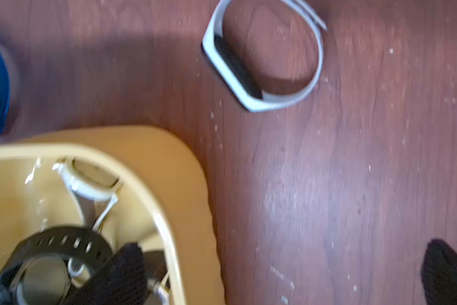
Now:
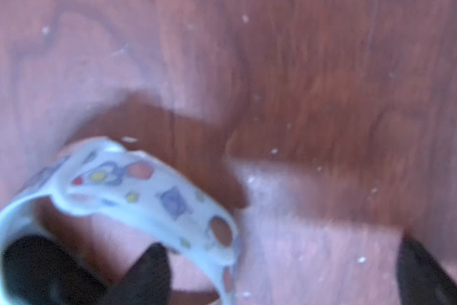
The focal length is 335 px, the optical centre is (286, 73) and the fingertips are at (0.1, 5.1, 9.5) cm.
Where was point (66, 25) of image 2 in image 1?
out of view
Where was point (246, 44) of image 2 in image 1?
out of view
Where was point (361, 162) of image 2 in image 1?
out of view
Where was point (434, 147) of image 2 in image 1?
out of view
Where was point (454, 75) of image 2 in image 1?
out of view
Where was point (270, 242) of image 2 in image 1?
[341, 40]
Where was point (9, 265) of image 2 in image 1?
[213, 39]
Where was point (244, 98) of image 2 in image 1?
out of view
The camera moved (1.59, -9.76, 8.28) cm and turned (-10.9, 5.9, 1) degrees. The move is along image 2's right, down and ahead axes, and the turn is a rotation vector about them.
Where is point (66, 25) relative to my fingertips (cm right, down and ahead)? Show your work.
In image 1: out of view, so can't triangulate
Depth by eye ≈ 7.9 cm
Right of the camera = (x - centre x) * depth / focal length = (66 - 286) * 7.9 / 335 = -5.2 cm
Down from the camera = (y - centre y) * depth / focal length = (25 - 73) * 7.9 / 335 = -1.1 cm
Offset = (right, down, depth) - fingertips = (-5.2, -1.1, 7.9) - (0.1, 5.1, 9.5) = (-5.3, -6.2, -1.6) cm
Between the fingers? no
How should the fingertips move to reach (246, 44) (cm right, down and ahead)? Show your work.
In image 1: out of view, so can't triangulate
Depth by eye ≈ 7.8 cm
Right of the camera = (x - centre x) * depth / focal length = (246 - 286) * 7.8 / 335 = -0.9 cm
Down from the camera = (y - centre y) * depth / focal length = (44 - 73) * 7.8 / 335 = -0.7 cm
Offset = (right, down, depth) - fingertips = (-0.9, -0.7, 7.8) - (0.1, 5.1, 9.5) = (-1.0, -5.8, -1.7) cm
Between the fingers? no
